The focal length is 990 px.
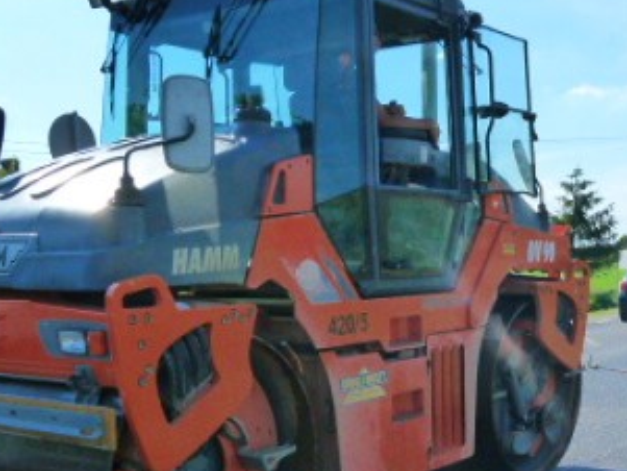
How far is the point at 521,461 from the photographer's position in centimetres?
604

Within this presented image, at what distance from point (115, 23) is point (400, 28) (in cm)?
150

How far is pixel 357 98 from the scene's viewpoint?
4570 mm

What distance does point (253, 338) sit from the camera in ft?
13.0

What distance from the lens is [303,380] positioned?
4.14 metres

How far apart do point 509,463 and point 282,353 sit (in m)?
2.45

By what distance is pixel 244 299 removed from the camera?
168 inches

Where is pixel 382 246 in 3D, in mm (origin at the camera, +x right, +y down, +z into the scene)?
(328, 54, 4718)

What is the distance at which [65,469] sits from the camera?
345 centimetres

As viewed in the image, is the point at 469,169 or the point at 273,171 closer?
the point at 273,171

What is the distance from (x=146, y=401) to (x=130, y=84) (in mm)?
2320

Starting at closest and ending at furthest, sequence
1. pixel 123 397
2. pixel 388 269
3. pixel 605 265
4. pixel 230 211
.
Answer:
1. pixel 123 397
2. pixel 230 211
3. pixel 388 269
4. pixel 605 265

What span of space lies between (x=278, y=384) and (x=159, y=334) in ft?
2.50

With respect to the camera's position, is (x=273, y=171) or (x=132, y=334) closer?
(x=132, y=334)

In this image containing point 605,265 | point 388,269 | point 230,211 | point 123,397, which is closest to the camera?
point 123,397

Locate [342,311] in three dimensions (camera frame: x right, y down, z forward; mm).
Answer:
(128, 331, 4323)

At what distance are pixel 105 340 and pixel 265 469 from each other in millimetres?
883

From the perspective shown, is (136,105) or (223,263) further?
(136,105)

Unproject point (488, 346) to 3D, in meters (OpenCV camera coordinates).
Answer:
(1.01, 0.64, 5.63)

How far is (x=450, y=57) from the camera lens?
537 cm

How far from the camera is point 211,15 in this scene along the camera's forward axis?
4.92 m

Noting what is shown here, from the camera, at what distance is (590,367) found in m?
10.5

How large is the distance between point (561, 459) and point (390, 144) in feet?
9.51
